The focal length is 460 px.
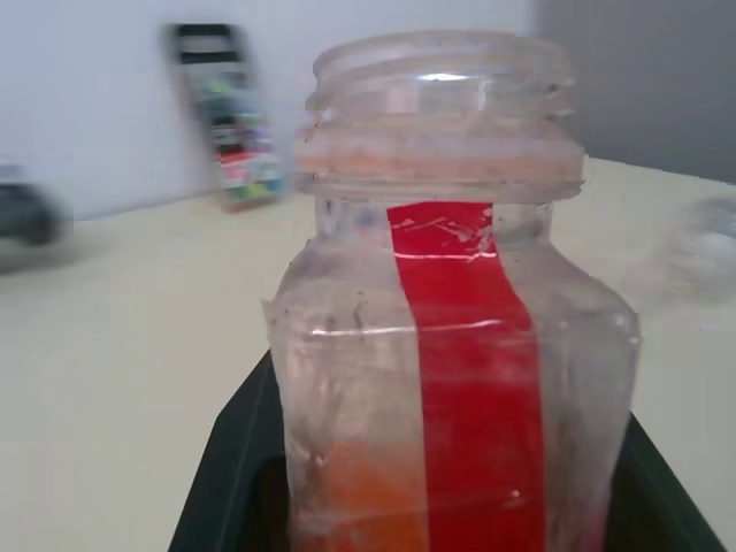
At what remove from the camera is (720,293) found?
323 millimetres

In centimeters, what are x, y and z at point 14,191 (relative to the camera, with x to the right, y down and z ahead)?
(-31.3, -7.8, 39.4)

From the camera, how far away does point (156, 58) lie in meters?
0.504

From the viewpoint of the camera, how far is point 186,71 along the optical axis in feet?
1.658

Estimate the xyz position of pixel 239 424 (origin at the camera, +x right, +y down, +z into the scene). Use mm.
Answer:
(-19, 22, 68)

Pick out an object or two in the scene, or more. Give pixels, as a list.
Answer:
- red strip (470, 378)

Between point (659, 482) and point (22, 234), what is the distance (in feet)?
1.476

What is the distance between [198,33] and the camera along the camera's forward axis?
20.12 inches

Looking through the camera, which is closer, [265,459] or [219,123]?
[265,459]

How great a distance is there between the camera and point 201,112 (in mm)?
507

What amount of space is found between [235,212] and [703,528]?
52.1 cm

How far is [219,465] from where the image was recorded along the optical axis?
6.1 centimetres

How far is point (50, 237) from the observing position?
14.81 inches

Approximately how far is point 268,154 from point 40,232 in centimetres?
24.9

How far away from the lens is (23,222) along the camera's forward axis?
363 mm
